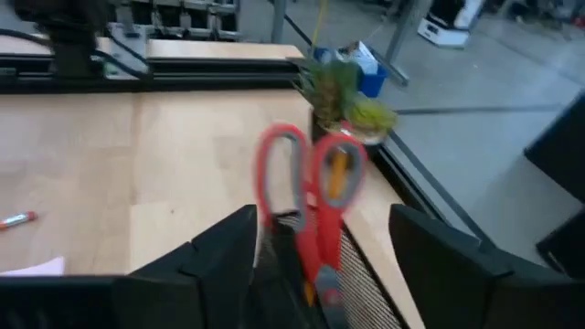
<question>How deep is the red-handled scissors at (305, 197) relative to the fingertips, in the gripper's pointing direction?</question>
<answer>Approximately 2.6 in.</answer>
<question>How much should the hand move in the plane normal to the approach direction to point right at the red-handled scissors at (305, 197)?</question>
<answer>Shift 0.1 in left and 1.0 in down.</answer>
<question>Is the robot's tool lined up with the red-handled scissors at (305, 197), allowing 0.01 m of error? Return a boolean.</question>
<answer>False</answer>
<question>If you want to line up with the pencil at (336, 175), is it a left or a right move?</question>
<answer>That's right.</answer>
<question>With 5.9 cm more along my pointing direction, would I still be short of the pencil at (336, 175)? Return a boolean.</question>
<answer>True</answer>
